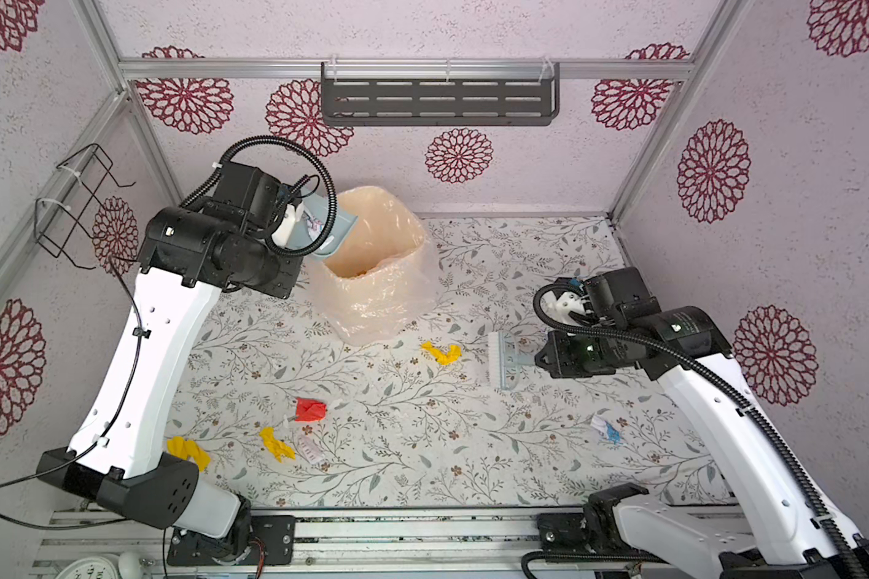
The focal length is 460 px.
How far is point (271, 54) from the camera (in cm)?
93.2
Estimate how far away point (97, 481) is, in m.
0.445
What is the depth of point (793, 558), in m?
0.387
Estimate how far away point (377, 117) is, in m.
0.948
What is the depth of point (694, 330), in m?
0.491
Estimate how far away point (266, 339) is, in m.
1.000
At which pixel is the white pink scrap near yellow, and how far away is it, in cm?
(309, 447), 85.2 cm
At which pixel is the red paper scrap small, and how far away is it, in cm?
(305, 409), 89.1 cm
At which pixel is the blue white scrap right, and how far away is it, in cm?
(602, 425), 87.3 cm
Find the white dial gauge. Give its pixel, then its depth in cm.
(94, 571), 69.4 cm
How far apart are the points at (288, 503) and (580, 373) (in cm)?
54.0
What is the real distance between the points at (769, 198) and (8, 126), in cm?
124.8
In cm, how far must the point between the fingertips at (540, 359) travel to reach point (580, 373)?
10.4
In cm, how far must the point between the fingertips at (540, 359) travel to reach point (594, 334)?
14.7
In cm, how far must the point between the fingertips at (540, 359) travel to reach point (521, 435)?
21.5
